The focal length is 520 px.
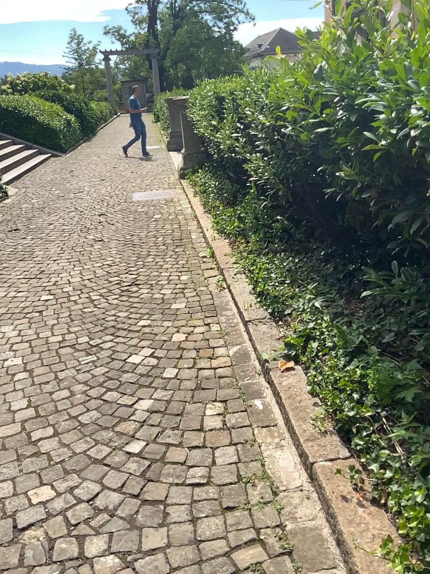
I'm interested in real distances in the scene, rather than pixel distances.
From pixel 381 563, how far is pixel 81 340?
2.20 m

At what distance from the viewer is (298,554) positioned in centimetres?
166

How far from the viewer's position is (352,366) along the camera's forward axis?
7.42ft

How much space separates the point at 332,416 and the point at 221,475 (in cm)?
51

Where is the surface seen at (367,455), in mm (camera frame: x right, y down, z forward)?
(529, 586, 1836)

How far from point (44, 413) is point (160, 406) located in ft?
1.81

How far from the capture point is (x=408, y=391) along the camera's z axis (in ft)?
6.66

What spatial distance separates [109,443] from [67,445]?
7.1 inches

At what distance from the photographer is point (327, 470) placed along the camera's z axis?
188 centimetres

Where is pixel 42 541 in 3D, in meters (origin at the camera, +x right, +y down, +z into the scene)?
(-0.58, 0.86, 1.78)

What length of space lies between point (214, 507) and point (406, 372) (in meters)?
0.91

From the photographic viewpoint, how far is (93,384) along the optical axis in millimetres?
2741

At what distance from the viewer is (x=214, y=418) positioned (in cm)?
238

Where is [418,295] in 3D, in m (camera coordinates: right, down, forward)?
(0.80, 0.03, 2.06)

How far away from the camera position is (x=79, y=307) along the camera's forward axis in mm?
3725

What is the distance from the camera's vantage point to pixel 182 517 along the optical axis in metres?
1.85

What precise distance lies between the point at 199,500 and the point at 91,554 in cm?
41

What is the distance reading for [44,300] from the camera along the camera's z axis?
389 centimetres
